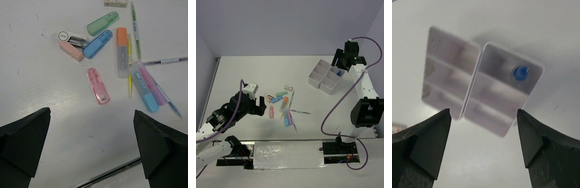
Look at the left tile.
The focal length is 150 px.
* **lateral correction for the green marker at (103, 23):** right
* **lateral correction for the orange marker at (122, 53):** right
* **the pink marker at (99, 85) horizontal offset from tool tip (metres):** 0.009 to the right
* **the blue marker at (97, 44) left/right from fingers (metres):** 0.005 to the right
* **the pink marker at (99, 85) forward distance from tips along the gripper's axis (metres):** 0.148
